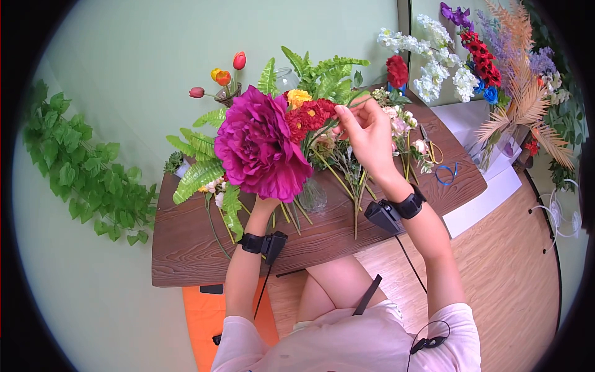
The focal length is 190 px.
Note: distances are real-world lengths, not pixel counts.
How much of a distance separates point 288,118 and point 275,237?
0.759 feet

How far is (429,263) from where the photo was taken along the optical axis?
27.1cm

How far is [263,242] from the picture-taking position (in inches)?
14.06

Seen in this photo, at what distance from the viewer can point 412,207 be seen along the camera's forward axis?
24.9 centimetres

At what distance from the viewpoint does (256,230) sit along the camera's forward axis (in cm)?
34.2

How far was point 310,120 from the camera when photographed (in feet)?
0.828

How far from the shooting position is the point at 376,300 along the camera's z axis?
18.17 inches

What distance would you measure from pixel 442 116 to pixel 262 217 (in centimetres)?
96.2

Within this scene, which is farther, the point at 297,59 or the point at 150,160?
the point at 150,160

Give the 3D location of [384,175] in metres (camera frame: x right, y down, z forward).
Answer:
(0.108, -0.015, 0.239)

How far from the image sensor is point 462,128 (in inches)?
27.24

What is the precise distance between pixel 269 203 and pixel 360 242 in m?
0.231

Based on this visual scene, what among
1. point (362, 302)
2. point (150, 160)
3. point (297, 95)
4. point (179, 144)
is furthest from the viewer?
point (150, 160)

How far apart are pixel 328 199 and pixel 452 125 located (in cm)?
82.0

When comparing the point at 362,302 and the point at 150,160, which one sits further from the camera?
the point at 150,160

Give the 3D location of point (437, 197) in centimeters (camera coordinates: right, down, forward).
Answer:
(35.4, 3.0, 41.5)

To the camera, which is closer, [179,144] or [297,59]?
[179,144]

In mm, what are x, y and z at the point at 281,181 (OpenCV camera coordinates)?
(-31, -7, 266)

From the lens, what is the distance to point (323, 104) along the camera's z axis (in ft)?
0.848

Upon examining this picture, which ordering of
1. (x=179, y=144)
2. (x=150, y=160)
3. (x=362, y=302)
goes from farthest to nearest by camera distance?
(x=150, y=160)
(x=362, y=302)
(x=179, y=144)

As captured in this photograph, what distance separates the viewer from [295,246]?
1.472 ft

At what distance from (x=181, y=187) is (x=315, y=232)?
31.8 centimetres

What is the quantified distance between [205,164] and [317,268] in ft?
1.469
